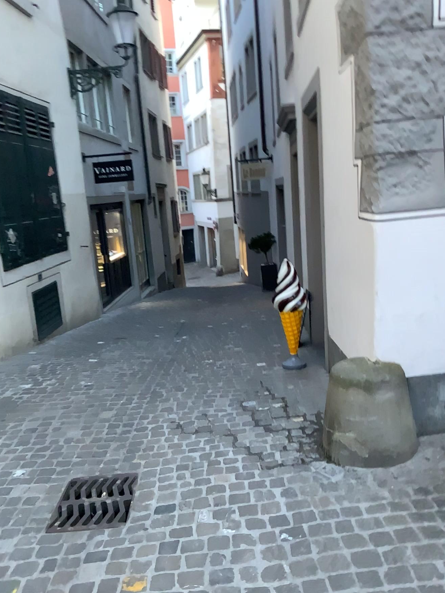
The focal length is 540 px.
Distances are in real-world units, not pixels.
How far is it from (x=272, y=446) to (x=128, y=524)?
0.92 metres

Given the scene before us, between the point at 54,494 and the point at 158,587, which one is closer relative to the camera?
the point at 158,587

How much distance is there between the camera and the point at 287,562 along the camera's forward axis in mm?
1966

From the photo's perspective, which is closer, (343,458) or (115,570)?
(115,570)

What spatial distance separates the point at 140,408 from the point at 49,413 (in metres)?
0.66

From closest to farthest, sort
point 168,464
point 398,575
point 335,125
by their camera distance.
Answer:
point 398,575 < point 168,464 < point 335,125

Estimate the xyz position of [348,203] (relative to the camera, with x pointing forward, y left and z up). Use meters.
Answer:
(3.22, -0.75, 0.55)

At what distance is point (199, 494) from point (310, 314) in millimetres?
2553

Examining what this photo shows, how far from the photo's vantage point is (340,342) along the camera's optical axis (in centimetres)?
373

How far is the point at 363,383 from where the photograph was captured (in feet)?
8.61

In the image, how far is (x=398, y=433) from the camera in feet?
8.57

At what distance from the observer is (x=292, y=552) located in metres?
2.02

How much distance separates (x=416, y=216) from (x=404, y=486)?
1.27m

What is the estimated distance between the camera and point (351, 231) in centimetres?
317

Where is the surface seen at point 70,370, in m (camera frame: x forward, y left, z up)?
(4.92, 1.40, -0.68)

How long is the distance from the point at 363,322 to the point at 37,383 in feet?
9.82

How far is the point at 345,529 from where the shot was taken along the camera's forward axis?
2.11m

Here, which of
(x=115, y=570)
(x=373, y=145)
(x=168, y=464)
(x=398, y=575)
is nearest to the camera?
(x=398, y=575)

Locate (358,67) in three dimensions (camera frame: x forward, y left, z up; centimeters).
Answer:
(265, -66, 112)

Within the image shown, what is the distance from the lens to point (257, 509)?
92.1 inches

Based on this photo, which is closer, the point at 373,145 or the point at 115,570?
the point at 115,570

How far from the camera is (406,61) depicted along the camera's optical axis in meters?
2.53

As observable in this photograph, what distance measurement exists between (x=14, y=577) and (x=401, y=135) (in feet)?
8.37
